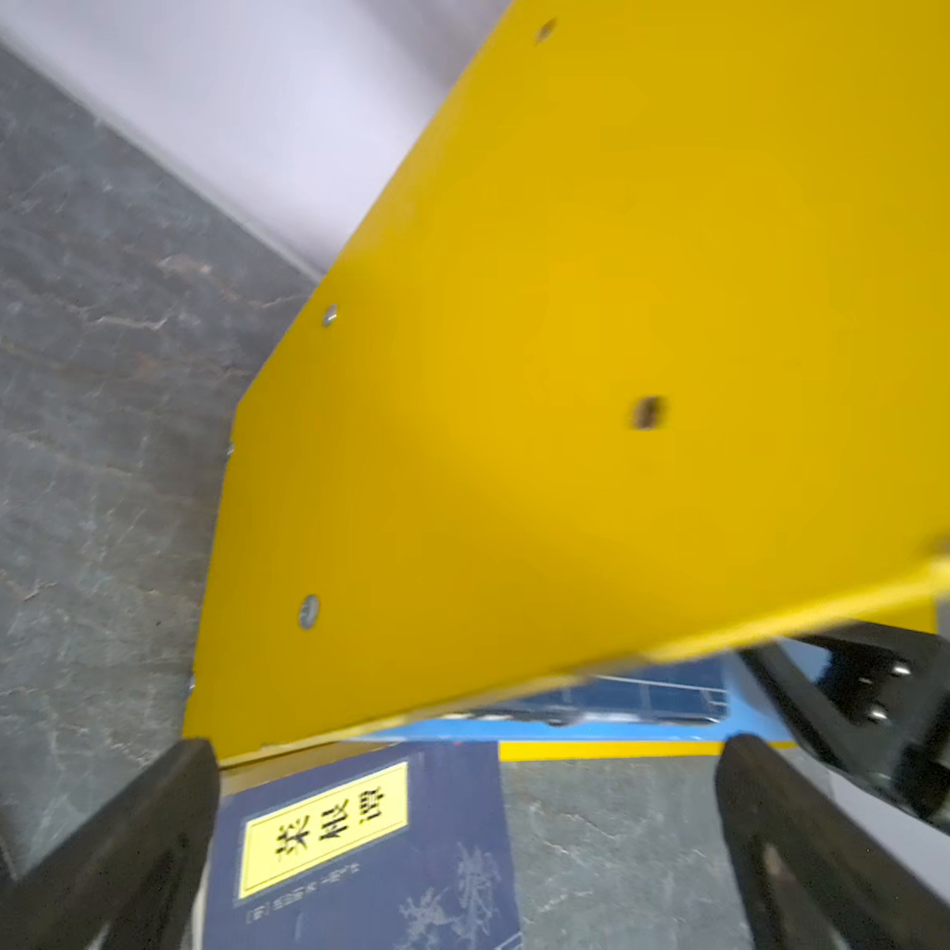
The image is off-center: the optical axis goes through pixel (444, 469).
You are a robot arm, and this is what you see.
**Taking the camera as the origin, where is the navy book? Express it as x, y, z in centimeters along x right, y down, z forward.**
(-4.9, 18.2, 26.9)

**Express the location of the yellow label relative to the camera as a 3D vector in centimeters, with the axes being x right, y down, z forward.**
(-7.6, 16.0, 24.5)

